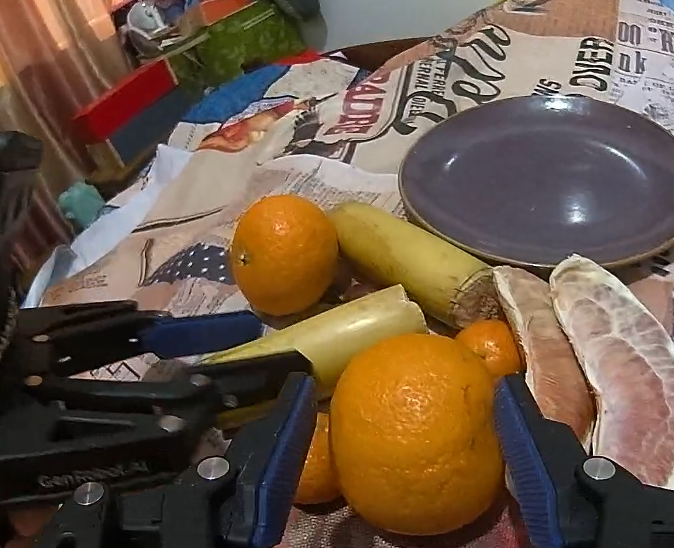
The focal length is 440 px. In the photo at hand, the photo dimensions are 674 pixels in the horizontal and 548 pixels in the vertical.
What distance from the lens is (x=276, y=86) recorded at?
3.311 ft

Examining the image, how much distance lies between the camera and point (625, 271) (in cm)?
18.4

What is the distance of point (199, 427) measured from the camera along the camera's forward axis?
0.124 meters

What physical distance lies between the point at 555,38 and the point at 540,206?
346 millimetres

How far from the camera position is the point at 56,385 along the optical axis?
11.9cm

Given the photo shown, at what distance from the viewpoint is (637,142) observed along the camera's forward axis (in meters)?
0.237

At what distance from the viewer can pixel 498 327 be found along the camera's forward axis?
16.3 cm

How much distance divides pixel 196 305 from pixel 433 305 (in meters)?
0.151

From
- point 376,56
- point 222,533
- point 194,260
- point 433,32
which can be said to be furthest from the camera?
point 433,32

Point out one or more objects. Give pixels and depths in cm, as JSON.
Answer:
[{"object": "purple plate", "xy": [661, 163], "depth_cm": 21.6}]

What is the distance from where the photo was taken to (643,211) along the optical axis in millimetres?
201

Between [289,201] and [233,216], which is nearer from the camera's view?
[289,201]

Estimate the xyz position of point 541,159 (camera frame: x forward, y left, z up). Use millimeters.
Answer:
(262, -135, 78)

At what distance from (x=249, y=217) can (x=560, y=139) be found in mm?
217

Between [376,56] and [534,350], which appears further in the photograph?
[376,56]

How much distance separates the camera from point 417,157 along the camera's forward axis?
0.289 meters

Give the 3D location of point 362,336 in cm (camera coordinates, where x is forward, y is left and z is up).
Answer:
(17.8, -1.0, -2.5)

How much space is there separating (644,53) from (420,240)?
426mm
